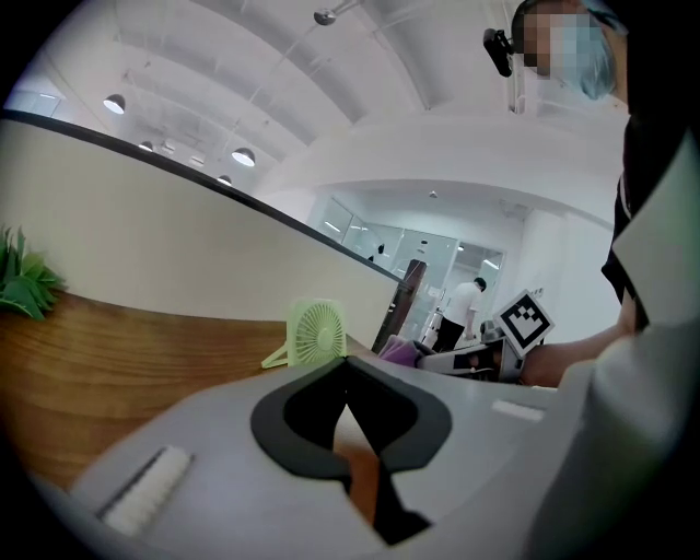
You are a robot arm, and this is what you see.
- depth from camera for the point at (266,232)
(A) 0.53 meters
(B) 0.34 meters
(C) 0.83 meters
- (B) 0.34 meters
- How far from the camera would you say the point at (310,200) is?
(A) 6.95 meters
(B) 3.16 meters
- (B) 3.16 meters
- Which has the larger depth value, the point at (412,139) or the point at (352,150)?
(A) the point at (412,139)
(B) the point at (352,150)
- (B) the point at (352,150)
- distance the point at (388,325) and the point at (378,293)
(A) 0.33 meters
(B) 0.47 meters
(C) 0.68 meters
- (C) 0.68 meters
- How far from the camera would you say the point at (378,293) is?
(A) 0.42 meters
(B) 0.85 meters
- (B) 0.85 meters
